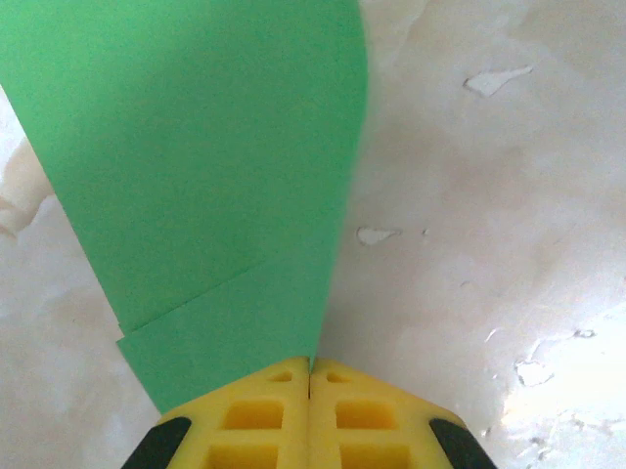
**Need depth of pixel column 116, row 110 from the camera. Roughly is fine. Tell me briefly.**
Close to 13 cm.

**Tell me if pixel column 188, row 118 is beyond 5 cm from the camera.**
yes

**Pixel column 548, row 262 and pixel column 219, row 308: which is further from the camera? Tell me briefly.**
Pixel column 219, row 308 is the farther one.

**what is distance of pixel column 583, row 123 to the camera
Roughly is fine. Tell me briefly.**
Pixel column 583, row 123 sits about 10 cm away.

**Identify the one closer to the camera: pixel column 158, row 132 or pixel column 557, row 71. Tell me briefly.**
Going with pixel column 557, row 71.

